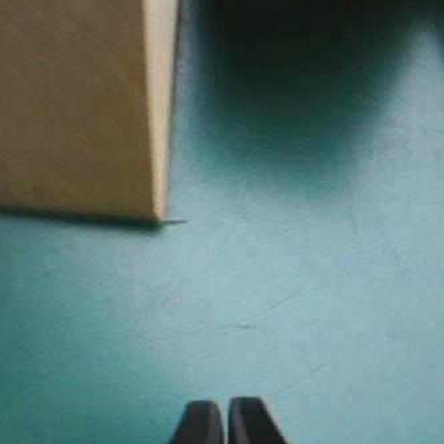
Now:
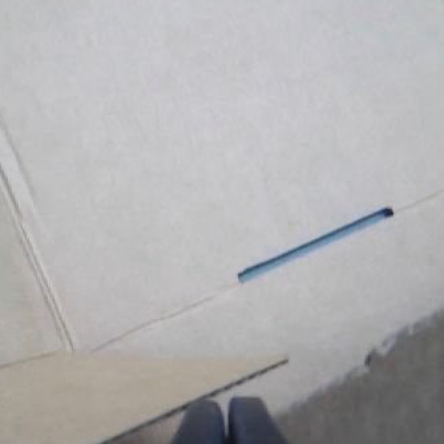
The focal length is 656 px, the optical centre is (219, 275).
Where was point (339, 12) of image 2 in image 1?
out of view
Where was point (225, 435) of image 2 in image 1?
on the gripper
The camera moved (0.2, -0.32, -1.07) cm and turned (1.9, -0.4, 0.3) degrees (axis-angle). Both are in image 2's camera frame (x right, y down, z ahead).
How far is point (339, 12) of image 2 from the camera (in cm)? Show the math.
Same point in image 1: out of view, so can't triangulate
Estimated depth ≈ 24.3 cm
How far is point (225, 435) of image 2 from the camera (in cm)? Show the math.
Same point in image 1: it moves with the camera, so can't triangulate
Estimated depth ≈ 10.3 cm
